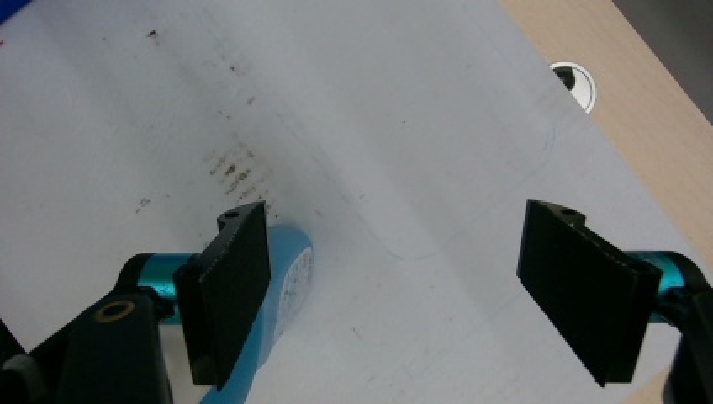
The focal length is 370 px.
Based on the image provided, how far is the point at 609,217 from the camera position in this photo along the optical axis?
0.306 meters

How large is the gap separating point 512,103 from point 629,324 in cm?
27.2

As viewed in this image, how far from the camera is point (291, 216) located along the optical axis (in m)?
0.309

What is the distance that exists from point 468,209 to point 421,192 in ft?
0.138

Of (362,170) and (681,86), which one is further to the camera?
(681,86)

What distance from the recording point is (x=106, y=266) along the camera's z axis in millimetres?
313

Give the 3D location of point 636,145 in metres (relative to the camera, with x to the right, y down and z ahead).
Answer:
(0.252, -0.050, 0.325)

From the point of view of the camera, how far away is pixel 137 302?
0.064 m

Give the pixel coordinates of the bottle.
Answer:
[290, 292]

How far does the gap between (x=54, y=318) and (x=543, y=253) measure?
390mm

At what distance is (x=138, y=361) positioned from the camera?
0.051 m

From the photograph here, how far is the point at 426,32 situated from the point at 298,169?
15.7 cm

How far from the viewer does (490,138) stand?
0.307 meters

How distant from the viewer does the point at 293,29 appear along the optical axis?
1.013 ft

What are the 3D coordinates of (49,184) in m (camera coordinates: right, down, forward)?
(-0.265, -0.015, 0.313)

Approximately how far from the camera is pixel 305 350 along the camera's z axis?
1.018ft

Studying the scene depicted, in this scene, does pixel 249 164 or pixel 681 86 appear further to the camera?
pixel 681 86

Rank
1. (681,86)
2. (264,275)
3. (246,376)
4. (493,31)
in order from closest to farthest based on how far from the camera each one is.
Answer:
(264,275) → (246,376) → (493,31) → (681,86)
